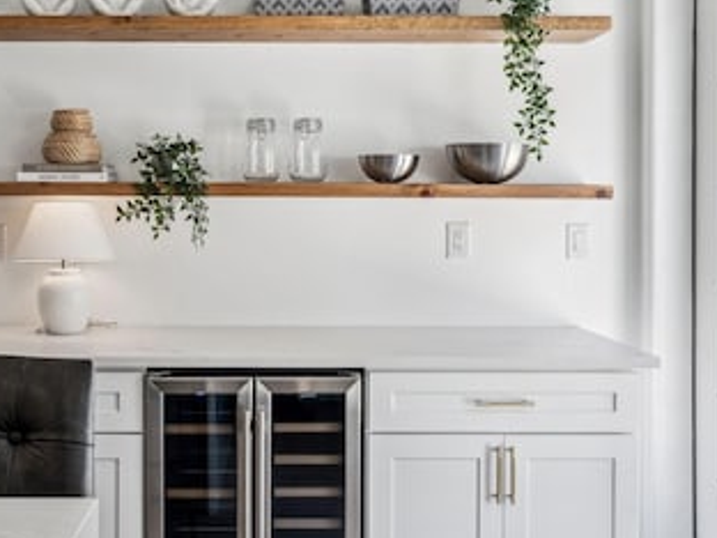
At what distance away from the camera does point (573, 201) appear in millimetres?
3118

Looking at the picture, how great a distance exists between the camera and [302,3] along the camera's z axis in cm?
287

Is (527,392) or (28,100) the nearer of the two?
(527,392)

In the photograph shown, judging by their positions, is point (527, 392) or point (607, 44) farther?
point (607, 44)

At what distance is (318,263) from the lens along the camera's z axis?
307cm

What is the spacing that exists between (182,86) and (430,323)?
114 centimetres

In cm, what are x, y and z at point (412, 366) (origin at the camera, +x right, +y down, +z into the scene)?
(14, 26, 250)

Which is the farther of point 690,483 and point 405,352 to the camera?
point 690,483

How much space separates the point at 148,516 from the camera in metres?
2.48

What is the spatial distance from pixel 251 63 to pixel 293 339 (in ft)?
3.10

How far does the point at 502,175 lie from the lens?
2.93 m

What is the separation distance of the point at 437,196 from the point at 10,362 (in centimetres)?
158

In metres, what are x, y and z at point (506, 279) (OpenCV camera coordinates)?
(0.49, 0.03, 3.12)

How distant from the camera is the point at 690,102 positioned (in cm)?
299

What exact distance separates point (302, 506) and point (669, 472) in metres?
1.27

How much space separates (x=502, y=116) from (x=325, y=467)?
4.34 ft

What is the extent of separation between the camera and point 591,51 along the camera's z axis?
122 inches

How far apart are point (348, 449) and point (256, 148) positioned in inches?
40.3

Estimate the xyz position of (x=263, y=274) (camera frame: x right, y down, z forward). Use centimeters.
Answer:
(-32, 2, 306)

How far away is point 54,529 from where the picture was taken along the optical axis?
4.03 feet

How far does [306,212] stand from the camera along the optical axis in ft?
10.0
